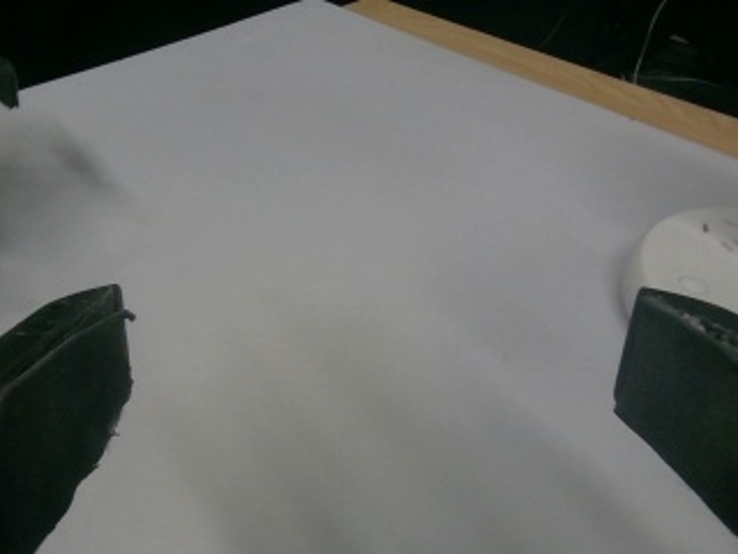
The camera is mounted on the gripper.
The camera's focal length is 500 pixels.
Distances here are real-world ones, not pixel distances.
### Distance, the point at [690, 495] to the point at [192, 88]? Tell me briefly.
approx 0.445 metres

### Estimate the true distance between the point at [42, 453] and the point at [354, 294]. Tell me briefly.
Around 0.215 metres, point to point.

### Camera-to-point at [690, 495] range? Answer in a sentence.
It's 0.205 metres away.

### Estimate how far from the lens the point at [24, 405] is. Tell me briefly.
Around 0.057 metres.

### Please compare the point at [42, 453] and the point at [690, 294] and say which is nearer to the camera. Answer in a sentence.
That would be the point at [42, 453].

